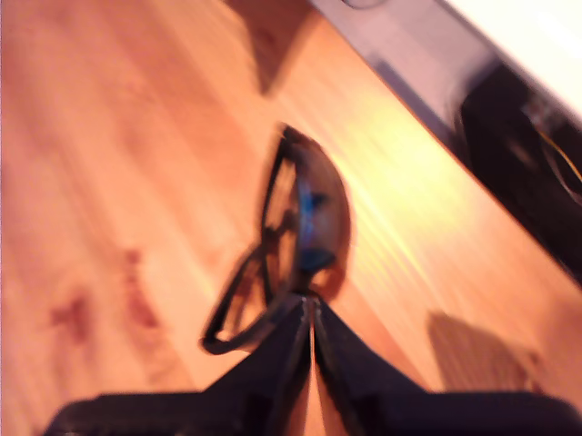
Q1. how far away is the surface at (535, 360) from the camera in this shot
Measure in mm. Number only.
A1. 196

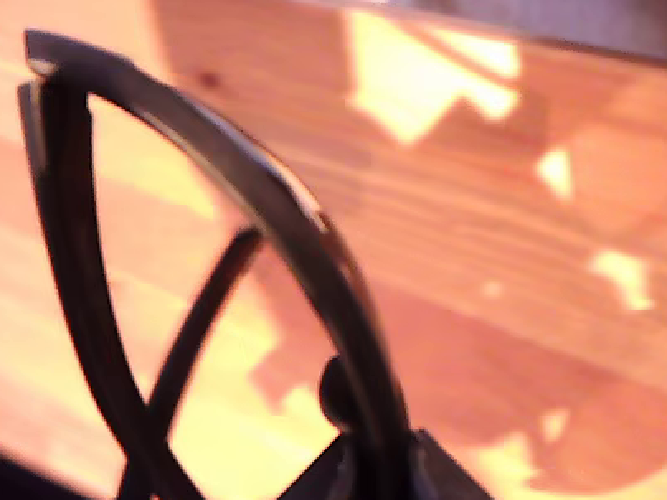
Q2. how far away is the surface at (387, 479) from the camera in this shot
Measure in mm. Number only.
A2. 112

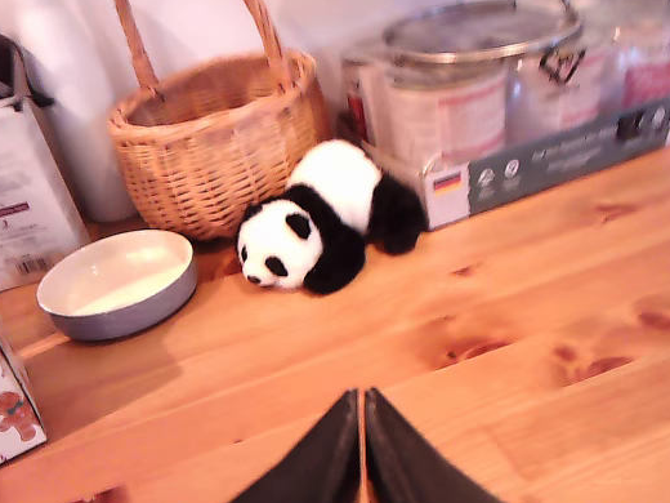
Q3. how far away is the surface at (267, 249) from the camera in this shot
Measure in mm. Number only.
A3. 447

